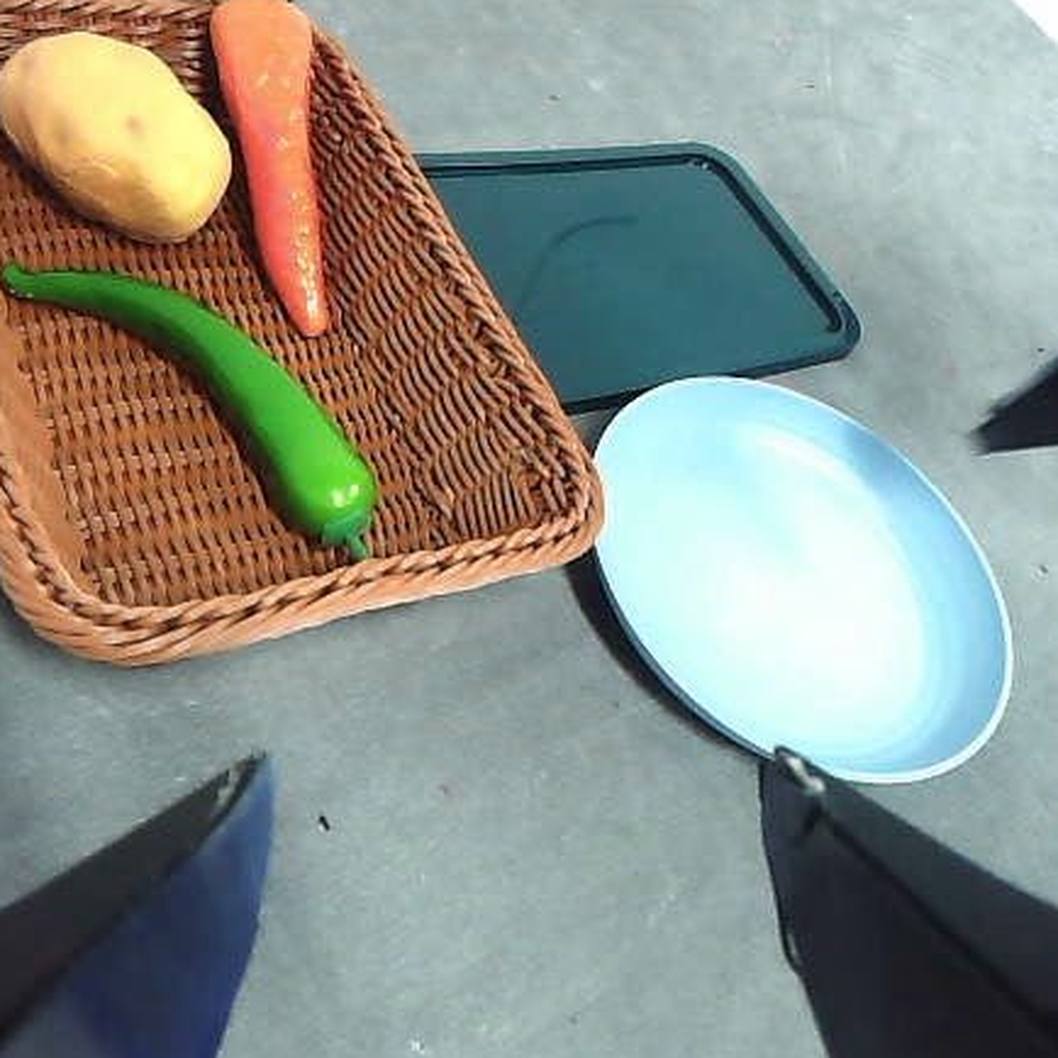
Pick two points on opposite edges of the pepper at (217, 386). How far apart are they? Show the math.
True size ≈ 14.2 cm
Edges: (77, 271), (373, 516)
Size in the image = √((373 - 77)² + (516 - 271)²) = 384 px
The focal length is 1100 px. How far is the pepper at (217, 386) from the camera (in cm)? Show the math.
Depth = focal length · true size / size in the image = 1100 · 14.2 / 384 = 40.7 cm
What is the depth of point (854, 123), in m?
0.73
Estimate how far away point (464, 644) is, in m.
0.40
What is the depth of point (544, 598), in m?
0.42
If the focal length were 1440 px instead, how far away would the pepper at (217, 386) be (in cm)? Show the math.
Depth = focal length · true size / size in the image = 1440 · 14.2 / 384 = 53.2 cm
